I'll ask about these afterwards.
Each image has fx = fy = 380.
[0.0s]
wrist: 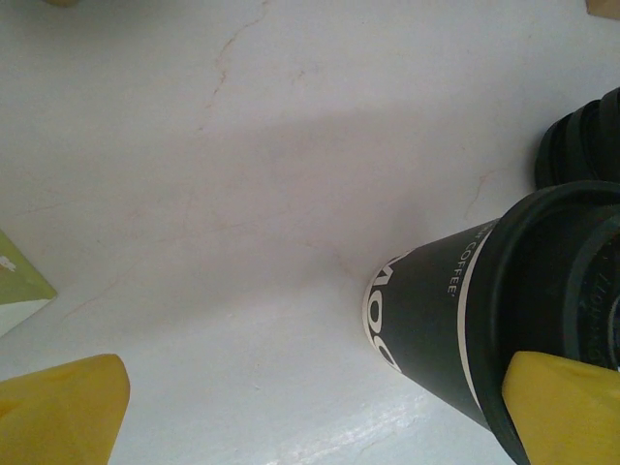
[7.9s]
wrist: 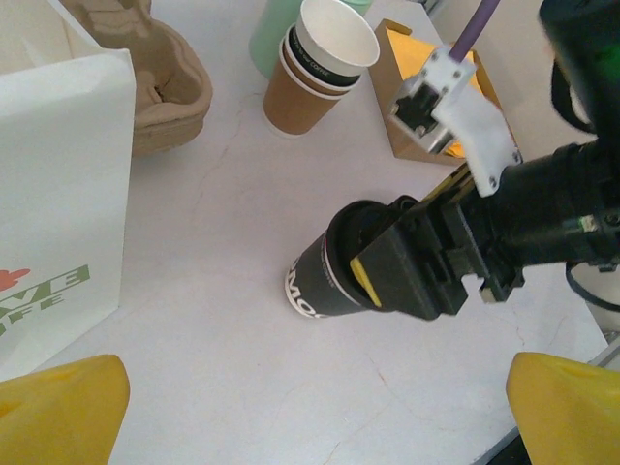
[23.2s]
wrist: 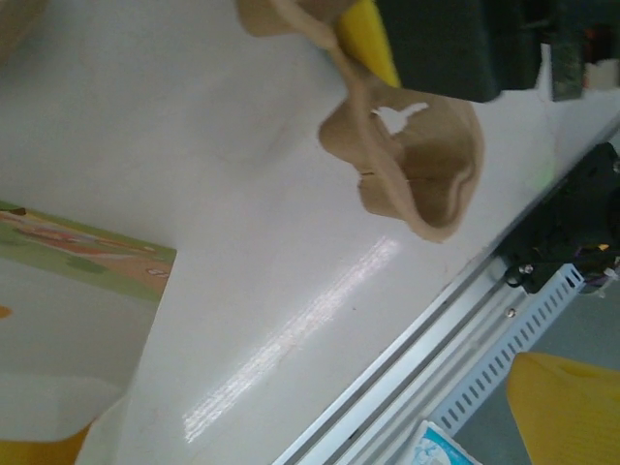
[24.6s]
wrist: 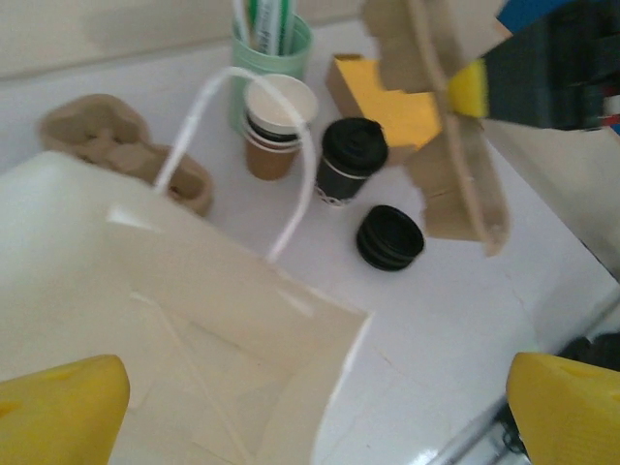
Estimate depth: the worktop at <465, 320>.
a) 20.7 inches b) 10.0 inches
a

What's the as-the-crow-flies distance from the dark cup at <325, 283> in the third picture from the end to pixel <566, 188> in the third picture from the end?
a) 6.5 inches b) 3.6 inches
a

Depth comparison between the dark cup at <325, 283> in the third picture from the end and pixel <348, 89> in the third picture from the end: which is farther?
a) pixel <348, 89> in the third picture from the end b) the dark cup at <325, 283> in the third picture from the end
a

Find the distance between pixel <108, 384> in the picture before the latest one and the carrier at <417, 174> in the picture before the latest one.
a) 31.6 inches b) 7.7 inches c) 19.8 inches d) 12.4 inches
b

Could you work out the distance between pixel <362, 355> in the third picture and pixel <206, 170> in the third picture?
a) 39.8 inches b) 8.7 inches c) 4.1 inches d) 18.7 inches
b

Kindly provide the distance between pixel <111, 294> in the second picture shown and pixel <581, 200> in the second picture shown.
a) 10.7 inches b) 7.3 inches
a

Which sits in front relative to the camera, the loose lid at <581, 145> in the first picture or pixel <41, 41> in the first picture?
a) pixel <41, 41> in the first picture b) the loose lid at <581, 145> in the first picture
a

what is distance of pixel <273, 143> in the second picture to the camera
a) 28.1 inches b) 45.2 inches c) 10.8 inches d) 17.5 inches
d

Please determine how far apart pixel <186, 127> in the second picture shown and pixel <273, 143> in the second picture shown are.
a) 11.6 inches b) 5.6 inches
b

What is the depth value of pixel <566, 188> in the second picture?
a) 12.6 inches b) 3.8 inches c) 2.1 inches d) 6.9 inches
d

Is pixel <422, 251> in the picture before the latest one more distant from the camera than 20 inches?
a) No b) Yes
a

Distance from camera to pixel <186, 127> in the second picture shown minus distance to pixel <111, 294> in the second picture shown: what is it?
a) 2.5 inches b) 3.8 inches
a

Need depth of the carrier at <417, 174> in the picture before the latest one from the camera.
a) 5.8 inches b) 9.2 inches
b

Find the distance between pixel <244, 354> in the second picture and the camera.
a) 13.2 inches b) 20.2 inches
a

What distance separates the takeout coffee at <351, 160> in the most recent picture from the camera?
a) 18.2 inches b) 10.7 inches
a

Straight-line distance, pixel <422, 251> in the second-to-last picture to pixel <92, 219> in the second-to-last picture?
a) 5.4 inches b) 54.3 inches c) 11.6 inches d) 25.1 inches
c

